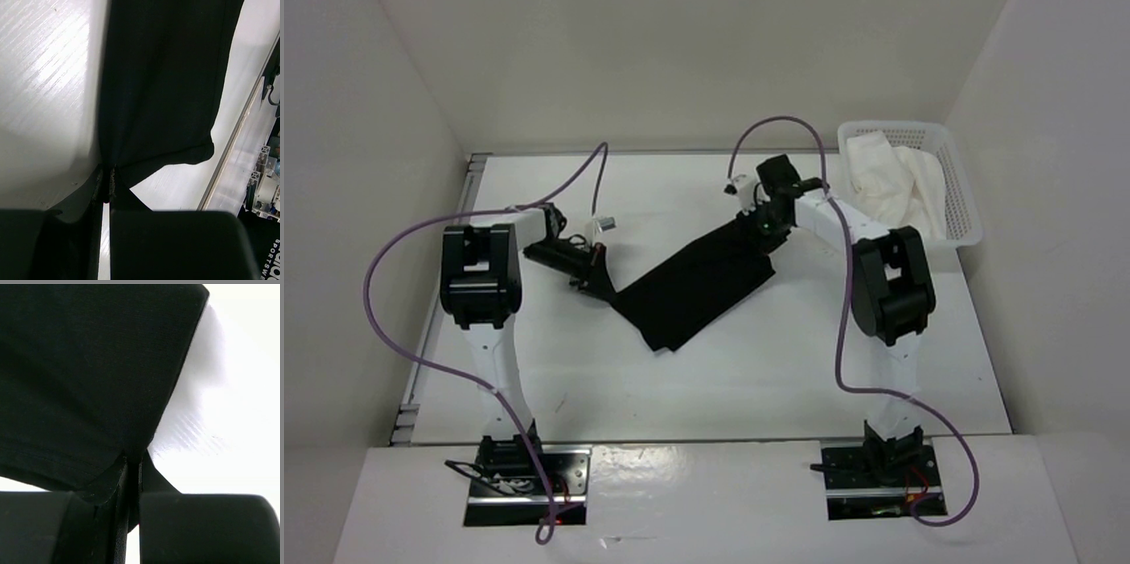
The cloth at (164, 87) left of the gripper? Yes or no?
no
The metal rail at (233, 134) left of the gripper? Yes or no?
no
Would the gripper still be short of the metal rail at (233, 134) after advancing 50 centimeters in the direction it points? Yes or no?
no
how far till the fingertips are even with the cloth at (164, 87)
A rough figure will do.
7 centimeters
